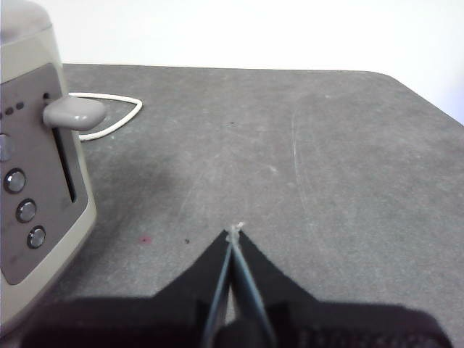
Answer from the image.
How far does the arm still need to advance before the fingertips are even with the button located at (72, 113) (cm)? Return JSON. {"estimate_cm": 7.4}
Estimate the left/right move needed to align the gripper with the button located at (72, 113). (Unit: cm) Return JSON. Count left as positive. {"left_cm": 9.5}
